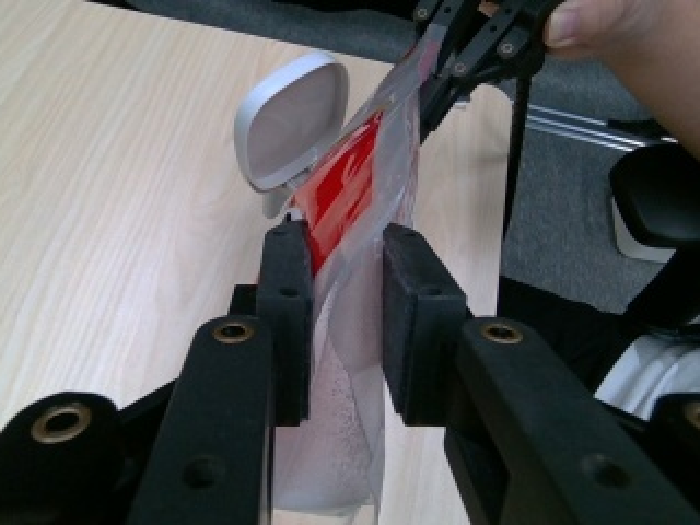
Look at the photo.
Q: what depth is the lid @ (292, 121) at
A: 10.6in
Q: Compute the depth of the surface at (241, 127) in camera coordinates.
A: 9.2in
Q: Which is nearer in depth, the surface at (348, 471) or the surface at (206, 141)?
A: the surface at (348, 471)
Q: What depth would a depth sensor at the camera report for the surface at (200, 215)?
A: 15.6in
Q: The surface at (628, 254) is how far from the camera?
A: 45.3in
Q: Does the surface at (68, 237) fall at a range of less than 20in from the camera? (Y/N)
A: Y
